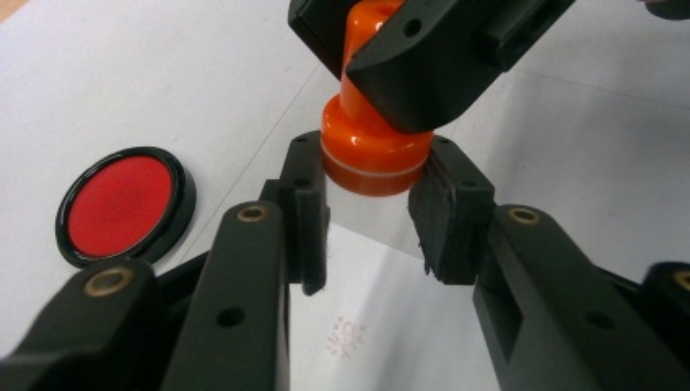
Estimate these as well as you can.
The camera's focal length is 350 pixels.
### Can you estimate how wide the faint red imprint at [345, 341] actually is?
1.3 cm.

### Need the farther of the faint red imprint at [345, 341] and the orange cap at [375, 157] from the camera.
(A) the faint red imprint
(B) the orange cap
A

